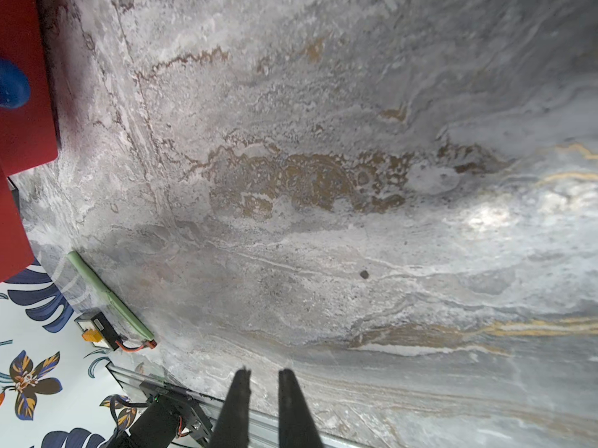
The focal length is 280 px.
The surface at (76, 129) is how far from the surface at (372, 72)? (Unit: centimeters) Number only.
25.0
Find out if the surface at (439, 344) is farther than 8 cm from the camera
yes
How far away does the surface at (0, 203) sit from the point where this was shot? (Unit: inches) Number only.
5.8
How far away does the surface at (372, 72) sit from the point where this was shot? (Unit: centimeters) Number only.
10.8
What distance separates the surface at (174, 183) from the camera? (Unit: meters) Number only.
0.193
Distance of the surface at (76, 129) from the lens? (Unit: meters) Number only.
0.225
